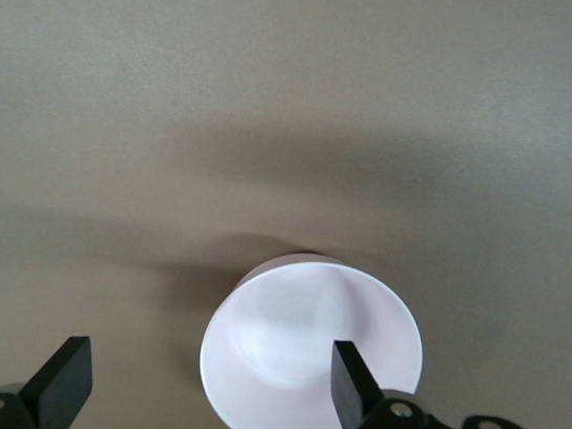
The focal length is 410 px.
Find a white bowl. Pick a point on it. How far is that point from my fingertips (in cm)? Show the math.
Where the fingertips would meet: at (211, 364), depth: about 16.4 cm
White bowl: at (270, 336), depth: about 26.2 cm
Forward = object depth - fingertip depth = 26.2 - 16.4 = 9.8 cm
Right of the fingertips: about 3.2 cm
Down from the fingertips: about 1.9 cm
Straight-line distance = sqrt(forward^2 + right^2 + down^2) = sqrt(9.8^2 + 3.2^2 + 1.9^2) = 10.5 cm
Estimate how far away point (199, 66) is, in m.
0.224
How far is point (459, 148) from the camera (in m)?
0.233
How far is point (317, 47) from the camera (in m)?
0.221
